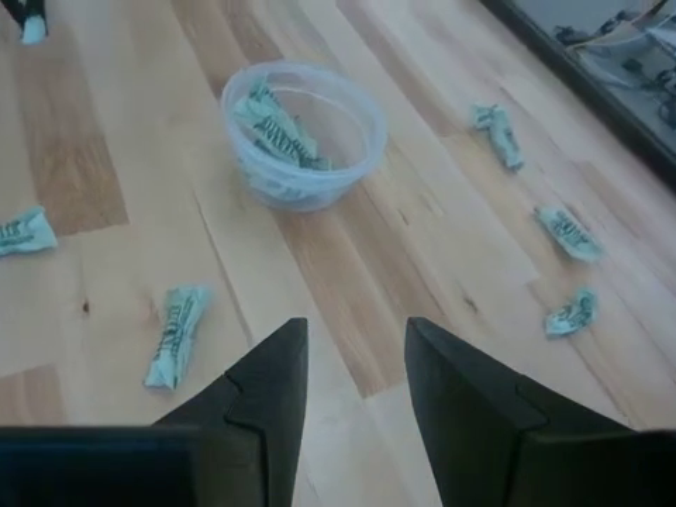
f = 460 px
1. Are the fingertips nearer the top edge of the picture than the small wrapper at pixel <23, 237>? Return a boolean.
False.
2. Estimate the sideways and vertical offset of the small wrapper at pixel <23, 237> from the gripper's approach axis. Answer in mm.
Left 167 mm, down 20 mm.
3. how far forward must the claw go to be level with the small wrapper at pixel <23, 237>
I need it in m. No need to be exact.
About 0.14 m.
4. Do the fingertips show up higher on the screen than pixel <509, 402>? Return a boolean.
True.
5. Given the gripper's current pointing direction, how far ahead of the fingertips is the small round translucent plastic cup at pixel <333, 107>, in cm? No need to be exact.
About 25 cm.
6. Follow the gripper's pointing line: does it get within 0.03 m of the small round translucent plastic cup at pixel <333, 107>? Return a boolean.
False
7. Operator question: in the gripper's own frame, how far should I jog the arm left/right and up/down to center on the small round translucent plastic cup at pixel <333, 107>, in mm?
Right 2 mm, up 40 mm.
